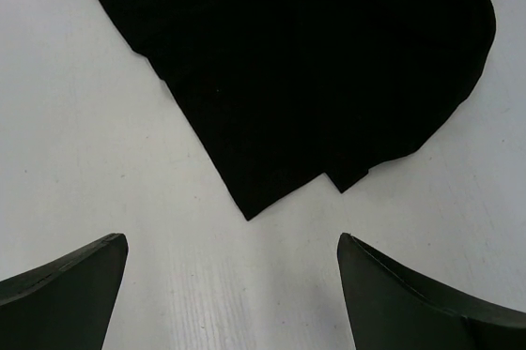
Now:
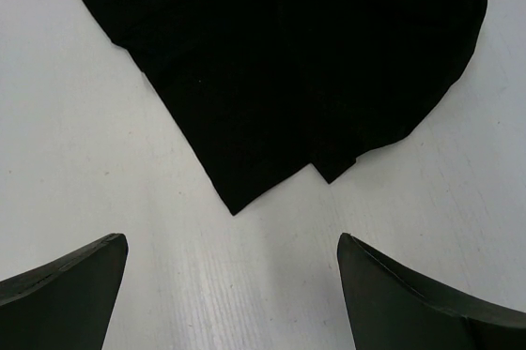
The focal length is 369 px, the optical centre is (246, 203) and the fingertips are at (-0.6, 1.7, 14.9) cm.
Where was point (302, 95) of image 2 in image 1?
[317, 107]
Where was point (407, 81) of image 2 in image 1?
[418, 98]
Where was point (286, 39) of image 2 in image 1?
[303, 54]
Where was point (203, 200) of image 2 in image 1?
[218, 204]
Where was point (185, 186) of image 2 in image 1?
[201, 190]
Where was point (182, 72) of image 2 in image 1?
[201, 81]
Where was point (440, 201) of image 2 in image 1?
[448, 213]
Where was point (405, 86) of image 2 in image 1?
[416, 103]
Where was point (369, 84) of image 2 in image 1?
[382, 100]
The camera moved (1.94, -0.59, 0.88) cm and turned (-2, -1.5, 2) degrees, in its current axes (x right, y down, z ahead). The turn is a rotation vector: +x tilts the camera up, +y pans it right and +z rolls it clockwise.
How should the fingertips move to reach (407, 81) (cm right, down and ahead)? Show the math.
Same point in image 1: (418, 98)
Lens distortion: small
With the camera's turn undone = (418, 98) rotated by (2, 1.5, -2) degrees = (428, 76)
Shift in x = 428 - 407 = 21 px
Pixels from centre = 428 - 246 = 182 px
Depth = (focal length * move right - pixels from centre * move ahead) / shift = (369 * 1.94 - 182 * 0.88) / 21 = (715.86 - 160.16) / 21 = 555.7 / 21 = 26.5 cm
Right of the camera ≈ 11.7 cm
Down from the camera ≈ -8.9 cm
Offset = (right, down, depth) - fingertips = (11.7, -8.9, 26.5) - (-0.6, 1.7, 14.9) = (12.3, -10.6, 11.6) cm
Between the fingers? no
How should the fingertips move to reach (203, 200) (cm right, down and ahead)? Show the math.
Same point in image 1: (218, 204)
Lens distortion: small
With the camera's turn undone = (218, 204) rotated by (2, 1.5, -2) degrees = (228, 192)
Shift in x = 228 - 203 = 25 px
Pixels from centre = 228 - 246 = -18 px
Depth = (focal length * move right - pixels from centre * move ahead) / shift = (369 * 1.94 - (-18) * 0.88) / 25 = (715.86 - (-15.84)) / 25 = 731.7 / 25 = 29.3 cm
Right of the camera = (x - centre x) * depth / focal length = (203 - 246) * 29.3 / 369 = -3.4 cm
Down from the camera = (y - centre y) * depth / focal length = (200 - 203) * 29.3 / 369 = -0.2 cm
Offset = (right, down, depth) - fingertips = (-3.4, -0.2, 29.3) - (-0.6, 1.7, 14.9) = (-2.8, -1.9, 14.4) cm
Between the fingers? no
